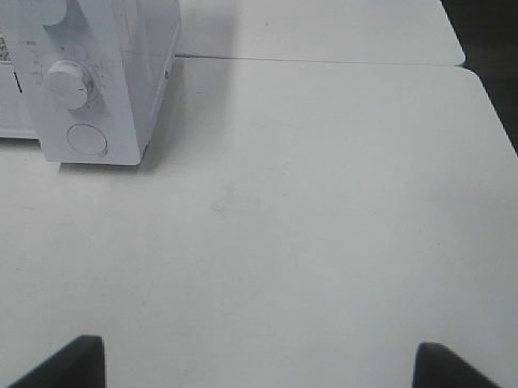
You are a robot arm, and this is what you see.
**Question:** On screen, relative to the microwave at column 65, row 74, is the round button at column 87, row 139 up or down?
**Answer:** down

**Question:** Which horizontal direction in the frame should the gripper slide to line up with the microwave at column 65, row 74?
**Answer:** left

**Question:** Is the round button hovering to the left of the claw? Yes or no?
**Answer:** yes

